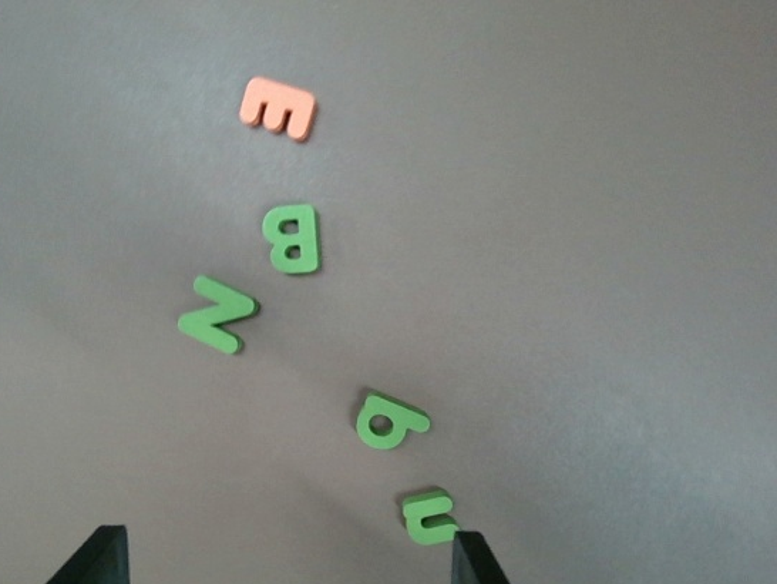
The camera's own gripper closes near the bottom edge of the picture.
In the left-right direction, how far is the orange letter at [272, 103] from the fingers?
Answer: Left: 1.4 cm.
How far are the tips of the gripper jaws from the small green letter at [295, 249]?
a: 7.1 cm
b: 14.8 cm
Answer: b
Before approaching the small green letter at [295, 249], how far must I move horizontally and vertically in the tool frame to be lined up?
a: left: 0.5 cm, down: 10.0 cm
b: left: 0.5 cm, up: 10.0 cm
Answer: b
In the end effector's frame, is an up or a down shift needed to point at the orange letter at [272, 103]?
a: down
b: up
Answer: b
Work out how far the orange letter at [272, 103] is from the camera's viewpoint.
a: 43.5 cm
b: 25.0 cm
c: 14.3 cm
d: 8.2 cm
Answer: b
